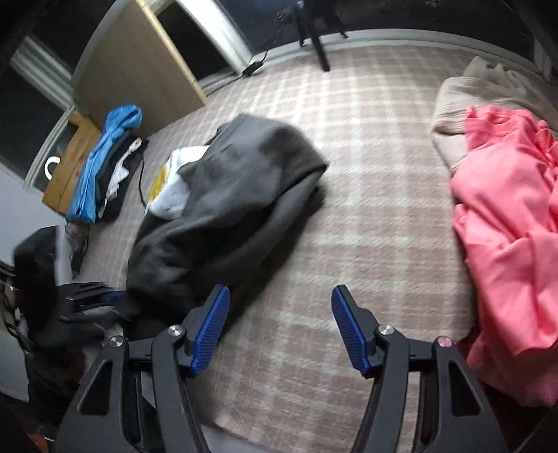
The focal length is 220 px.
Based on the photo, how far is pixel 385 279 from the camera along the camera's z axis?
136 millimetres

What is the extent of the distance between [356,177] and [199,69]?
578 millimetres

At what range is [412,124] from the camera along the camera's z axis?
172mm

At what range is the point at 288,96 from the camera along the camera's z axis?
29.0 centimetres

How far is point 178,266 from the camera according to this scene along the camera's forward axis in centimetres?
15.1

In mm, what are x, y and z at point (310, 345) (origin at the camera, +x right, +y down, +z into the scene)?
(24, 86, 139)

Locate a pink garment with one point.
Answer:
(509, 223)

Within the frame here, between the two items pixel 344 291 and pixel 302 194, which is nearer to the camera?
pixel 344 291

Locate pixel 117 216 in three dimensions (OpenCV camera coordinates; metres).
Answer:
(-0.401, -0.034, 0.416)

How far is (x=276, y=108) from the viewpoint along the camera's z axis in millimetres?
285

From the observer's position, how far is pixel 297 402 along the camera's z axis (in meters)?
0.121

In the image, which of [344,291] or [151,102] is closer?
[344,291]

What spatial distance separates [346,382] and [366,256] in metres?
0.097

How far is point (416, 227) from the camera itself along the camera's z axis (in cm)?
13.9

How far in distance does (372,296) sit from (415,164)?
12.4cm

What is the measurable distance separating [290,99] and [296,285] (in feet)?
0.899

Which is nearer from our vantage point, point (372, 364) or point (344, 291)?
point (372, 364)

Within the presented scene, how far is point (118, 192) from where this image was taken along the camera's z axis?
428 millimetres
